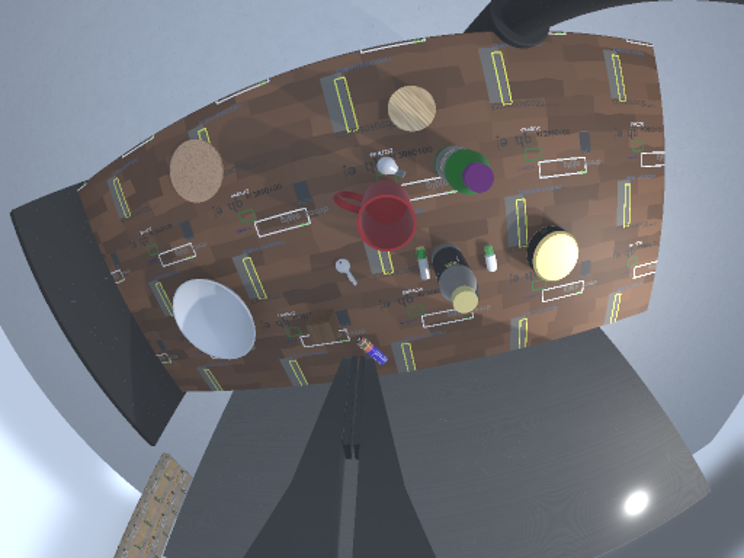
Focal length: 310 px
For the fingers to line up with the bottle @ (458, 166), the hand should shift 3.5 inches to the right.
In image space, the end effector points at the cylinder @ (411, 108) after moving up.
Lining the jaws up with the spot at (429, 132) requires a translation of 2.9 inches to the right and 3.2 inches up.
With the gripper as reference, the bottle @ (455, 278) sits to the right.
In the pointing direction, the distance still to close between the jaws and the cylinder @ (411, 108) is 12.3 inches.
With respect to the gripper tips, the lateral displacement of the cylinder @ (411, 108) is 1.9 inches to the right.
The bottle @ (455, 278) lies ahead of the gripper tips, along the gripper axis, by 9.4 inches.
